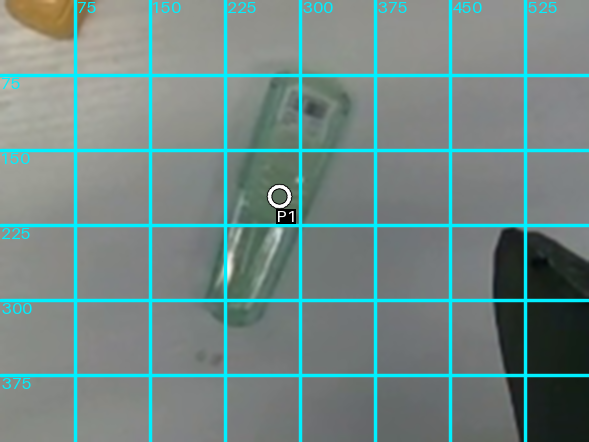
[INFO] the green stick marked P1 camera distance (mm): 329
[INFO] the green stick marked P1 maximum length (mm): 86
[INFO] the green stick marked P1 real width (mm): 24
